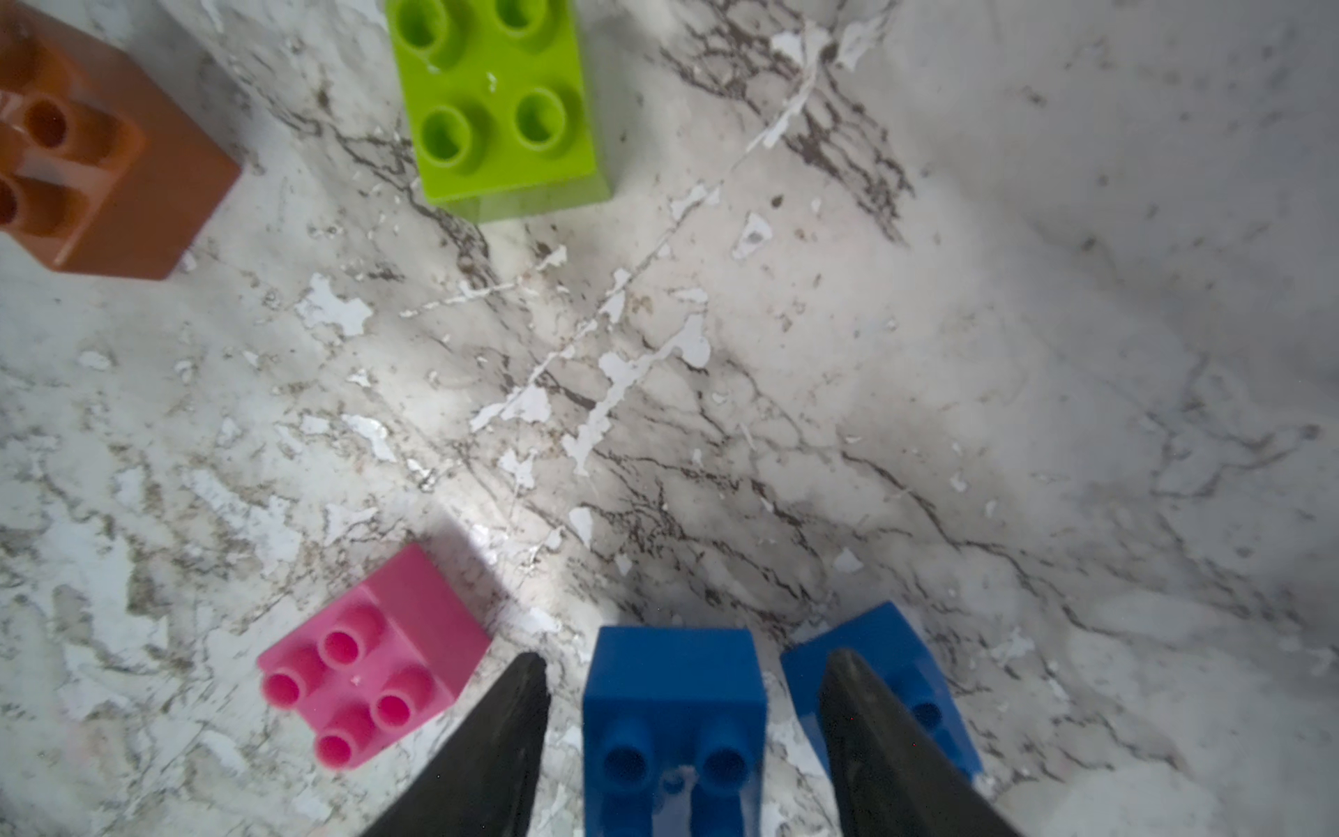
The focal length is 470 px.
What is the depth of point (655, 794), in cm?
8.1
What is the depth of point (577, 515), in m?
0.115
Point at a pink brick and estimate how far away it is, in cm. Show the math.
Position in the image: (379, 660)
Edges: (330, 605), (419, 725)
Apparent size = √((419 − 330)² + (725 − 605)²) = 149 px
True size ≈ 3.0 cm
Depth = focal length × true size / apparent size = 470 × 3.0 / 149 = 9.5 cm
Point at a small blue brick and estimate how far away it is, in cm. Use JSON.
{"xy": [876, 635], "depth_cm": 10.9}
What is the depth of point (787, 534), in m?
0.115
